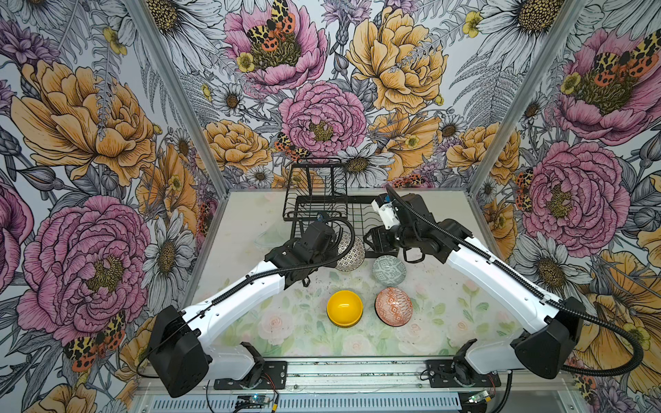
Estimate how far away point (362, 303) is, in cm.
88.5
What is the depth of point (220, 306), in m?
0.451
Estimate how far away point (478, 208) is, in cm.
123.6
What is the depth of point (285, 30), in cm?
78.9
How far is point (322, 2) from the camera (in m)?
0.740
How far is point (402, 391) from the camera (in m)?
0.732
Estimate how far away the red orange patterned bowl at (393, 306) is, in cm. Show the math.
Physical size ≈ 11.9 cm
Edges: (393, 287), (393, 326)
Size in the image = 326 − 287 = 39 px
Focal length ≈ 260 px
Distance = focal length × physical size / size in the image = 260 × 11.9 / 39 = 79.3 cm
